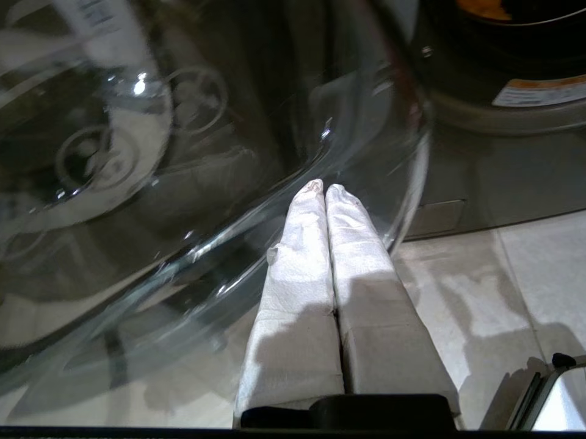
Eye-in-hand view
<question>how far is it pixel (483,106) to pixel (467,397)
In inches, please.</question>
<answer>18.1 inches.</answer>
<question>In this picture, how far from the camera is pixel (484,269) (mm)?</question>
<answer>742 millimeters.</answer>
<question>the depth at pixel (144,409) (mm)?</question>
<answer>767 millimeters.</answer>
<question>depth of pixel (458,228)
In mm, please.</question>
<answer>764 millimeters.</answer>
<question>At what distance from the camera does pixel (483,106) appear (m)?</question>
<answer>0.532 meters.</answer>
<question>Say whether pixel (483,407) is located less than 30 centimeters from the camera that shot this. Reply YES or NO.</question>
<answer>NO.</answer>
